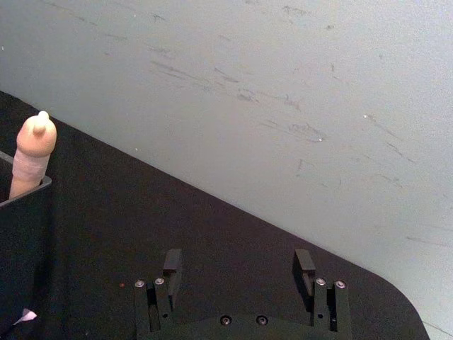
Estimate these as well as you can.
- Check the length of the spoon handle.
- 4.6 centimeters.
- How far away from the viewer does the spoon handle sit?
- 14.3 centimeters.
